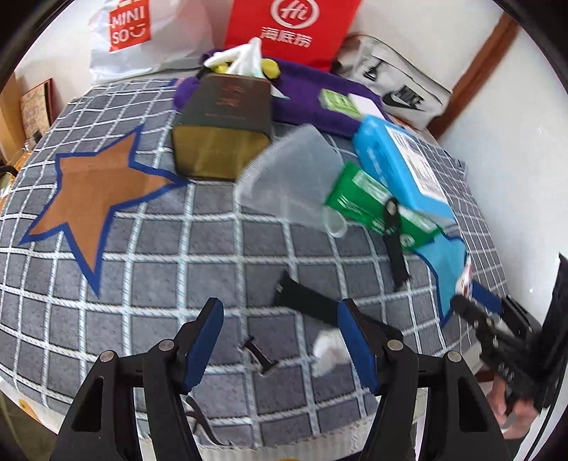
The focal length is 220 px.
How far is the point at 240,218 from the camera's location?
0.587ft

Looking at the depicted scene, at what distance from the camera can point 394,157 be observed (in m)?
0.203

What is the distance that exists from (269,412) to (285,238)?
138 mm

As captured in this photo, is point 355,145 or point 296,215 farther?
point 355,145

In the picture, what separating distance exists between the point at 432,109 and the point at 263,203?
0.570m

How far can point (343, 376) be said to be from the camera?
0.145 m

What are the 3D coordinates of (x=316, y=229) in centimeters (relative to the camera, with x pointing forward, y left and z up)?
(19.7, -3.3, 1.5)

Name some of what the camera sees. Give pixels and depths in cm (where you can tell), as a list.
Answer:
- clear pouch (287, 184)
- white tissue wad (327, 349): 14.3 cm
- checked cloth (141, 283): 13.2 cm
- purple cloth (309, 103)
- dark box (227, 128): 14.0 cm

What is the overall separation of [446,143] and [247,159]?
78.9cm

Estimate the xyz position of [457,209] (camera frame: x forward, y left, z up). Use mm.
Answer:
(316, -341, 72)

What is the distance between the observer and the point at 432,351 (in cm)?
17.4

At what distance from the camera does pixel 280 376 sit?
134mm

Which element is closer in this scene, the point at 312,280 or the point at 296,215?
the point at 312,280

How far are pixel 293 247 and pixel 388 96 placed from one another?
463 millimetres

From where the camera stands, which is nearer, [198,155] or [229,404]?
[229,404]

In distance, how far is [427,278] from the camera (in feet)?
0.702

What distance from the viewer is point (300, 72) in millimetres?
334

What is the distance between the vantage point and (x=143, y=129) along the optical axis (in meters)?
0.193
